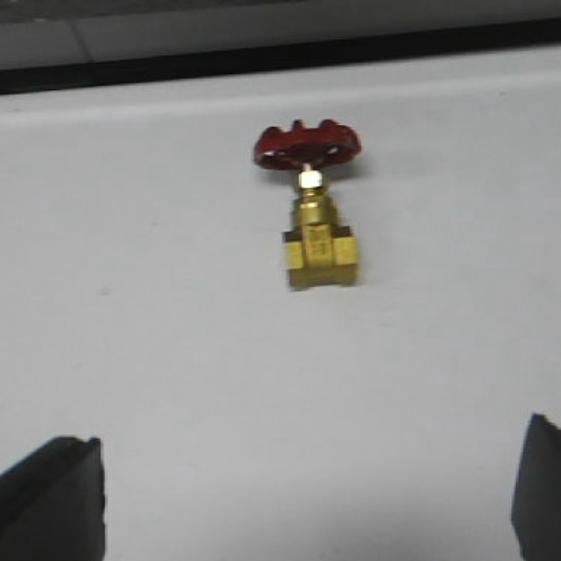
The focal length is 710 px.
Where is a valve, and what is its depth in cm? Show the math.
Position in the image: (321, 254)
Edge pixels: (307, 127), (307, 286)
Span in the image = 286 - 127 = 159 px
Real span ≈ 7.4 cm
Distance = focal length · real span / span in the image = 710 · 7.4 / 159 = 33.0 cm
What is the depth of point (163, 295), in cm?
35.2
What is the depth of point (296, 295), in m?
0.351
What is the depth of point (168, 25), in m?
0.365
